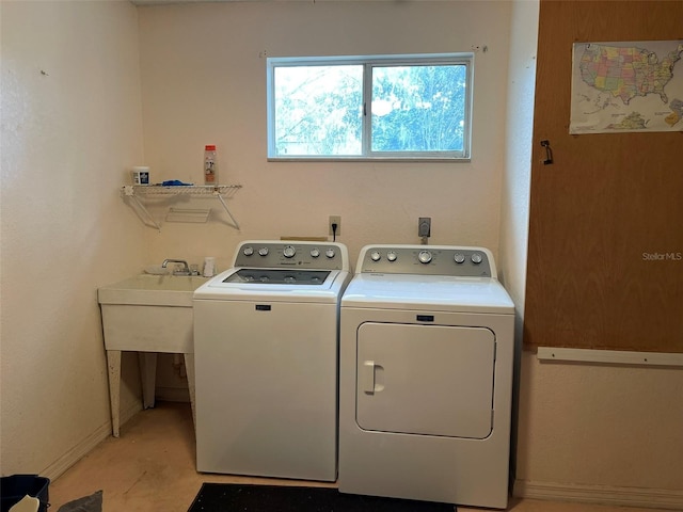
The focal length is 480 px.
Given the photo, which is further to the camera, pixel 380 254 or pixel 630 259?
pixel 380 254

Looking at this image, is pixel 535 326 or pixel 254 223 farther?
pixel 254 223

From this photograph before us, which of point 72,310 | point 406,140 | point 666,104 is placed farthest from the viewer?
point 406,140

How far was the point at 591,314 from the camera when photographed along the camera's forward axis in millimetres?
1875

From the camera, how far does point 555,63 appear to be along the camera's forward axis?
181cm

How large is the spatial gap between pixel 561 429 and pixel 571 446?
8 cm

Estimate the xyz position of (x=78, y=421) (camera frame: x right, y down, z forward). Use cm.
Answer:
(-124, 78, 223)

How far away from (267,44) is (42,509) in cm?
232

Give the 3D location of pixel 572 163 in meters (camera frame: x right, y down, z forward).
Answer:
(0.89, -0.35, 1.83)

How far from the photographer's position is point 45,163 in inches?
78.2

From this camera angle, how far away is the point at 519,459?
2002 millimetres

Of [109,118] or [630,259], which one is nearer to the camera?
[630,259]

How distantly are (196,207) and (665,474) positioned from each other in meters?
2.57

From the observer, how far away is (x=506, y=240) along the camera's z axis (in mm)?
2332

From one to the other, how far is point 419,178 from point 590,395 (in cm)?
130

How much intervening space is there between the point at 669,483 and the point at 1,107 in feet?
9.83

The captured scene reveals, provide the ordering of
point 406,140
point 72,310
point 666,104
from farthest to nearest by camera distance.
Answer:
point 406,140 → point 72,310 → point 666,104

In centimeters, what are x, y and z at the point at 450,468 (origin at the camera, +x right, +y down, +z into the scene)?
(44, 86, 192)

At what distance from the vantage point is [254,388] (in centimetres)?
202

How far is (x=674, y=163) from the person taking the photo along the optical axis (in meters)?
1.76

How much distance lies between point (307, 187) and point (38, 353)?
1489 mm

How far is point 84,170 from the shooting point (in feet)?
7.33

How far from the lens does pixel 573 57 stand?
179 centimetres
